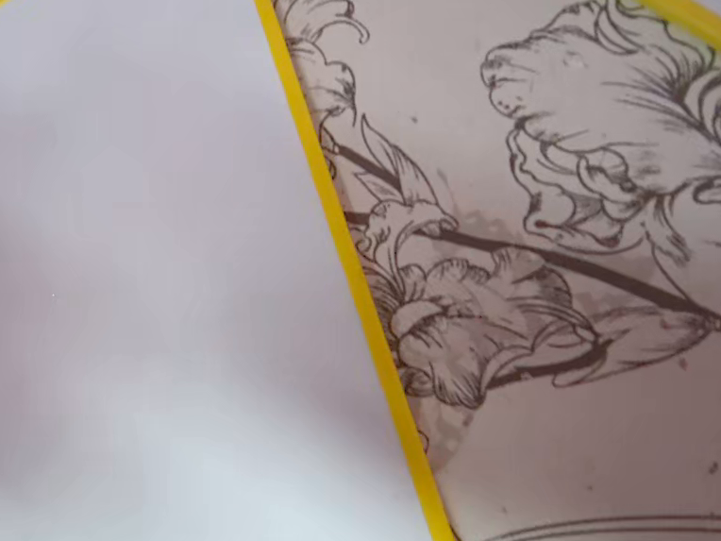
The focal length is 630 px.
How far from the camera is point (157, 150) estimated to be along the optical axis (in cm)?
22.9

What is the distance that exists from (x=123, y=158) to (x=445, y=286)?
0.123 m

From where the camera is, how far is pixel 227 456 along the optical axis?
7.72 inches

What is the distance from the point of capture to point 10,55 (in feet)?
0.817

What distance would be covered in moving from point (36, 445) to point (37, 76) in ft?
0.455

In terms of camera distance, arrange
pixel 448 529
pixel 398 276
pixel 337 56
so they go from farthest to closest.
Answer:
pixel 337 56, pixel 398 276, pixel 448 529

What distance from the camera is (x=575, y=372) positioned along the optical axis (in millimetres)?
197

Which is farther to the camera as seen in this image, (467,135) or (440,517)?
(467,135)

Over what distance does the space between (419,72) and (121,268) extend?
0.119 meters

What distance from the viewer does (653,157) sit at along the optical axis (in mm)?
214

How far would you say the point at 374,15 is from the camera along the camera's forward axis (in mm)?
236

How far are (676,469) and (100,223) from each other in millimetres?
192

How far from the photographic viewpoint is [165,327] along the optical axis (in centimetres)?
21.0

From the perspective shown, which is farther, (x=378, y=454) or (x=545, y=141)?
(x=545, y=141)

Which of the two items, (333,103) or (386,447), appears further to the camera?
(333,103)

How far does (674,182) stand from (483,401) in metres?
0.080

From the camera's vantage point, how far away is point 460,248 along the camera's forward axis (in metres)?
0.210

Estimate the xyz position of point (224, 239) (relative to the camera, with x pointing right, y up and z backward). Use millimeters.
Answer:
(-48, 10, -216)

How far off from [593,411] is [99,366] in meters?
0.154

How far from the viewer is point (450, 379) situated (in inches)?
7.83

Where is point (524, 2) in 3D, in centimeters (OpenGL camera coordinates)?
(4.9, 7.9, -23.2)

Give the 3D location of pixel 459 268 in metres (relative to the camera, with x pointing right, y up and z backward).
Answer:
(0.028, 0.000, -0.208)

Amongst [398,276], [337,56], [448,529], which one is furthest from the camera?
[337,56]
